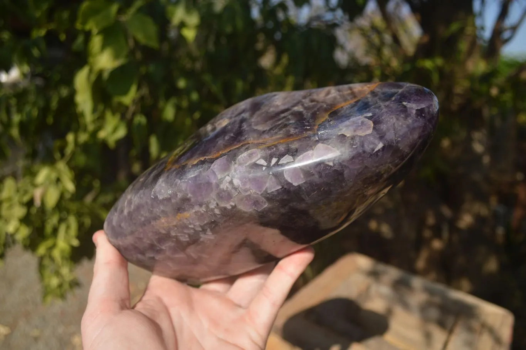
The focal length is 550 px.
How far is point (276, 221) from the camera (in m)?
0.505
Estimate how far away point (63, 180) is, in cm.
73.1
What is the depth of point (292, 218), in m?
0.502
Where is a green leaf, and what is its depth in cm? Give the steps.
Location: (83, 92)
Opposite edges: (81, 68), (88, 123)
Apparent size = sqrt((88 - 81)^2 + (123 - 68)^2) = 55 px
Actual size: about 6.5 cm
Depth = focal length * actual size / apparent size = 550 * 6.5 / 55 = 65.0 cm
